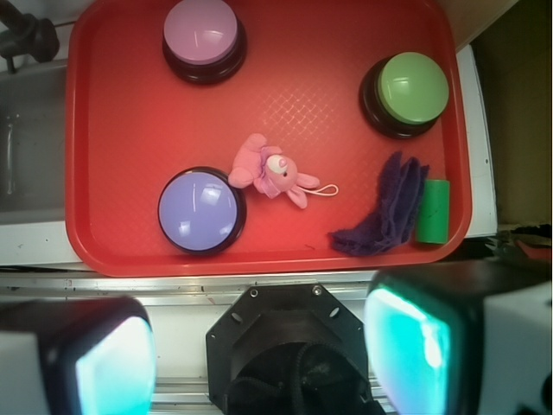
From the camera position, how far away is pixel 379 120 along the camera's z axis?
28.1cm

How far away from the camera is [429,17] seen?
29.4cm

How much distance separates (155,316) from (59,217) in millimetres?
146

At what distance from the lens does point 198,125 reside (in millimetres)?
293

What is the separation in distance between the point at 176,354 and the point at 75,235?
0.522ft

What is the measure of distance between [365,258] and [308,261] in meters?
0.06

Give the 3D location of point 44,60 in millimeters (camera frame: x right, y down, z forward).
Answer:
(-242, -168, 289)

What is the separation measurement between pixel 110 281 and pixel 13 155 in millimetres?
181

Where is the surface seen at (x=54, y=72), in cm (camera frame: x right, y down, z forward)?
(-23.1, -15.5, 29.5)

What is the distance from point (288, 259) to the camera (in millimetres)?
280

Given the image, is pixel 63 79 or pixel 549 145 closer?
pixel 549 145

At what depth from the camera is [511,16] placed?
0.26 m

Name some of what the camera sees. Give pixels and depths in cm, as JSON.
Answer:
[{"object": "pink plush toy", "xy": [270, 173], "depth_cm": 25.8}, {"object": "green cylinder", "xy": [432, 211], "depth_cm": 26.6}]

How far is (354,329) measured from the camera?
263mm

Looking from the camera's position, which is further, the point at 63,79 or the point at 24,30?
the point at 63,79

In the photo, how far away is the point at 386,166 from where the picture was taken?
0.953 ft

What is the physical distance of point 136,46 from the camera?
29.5cm
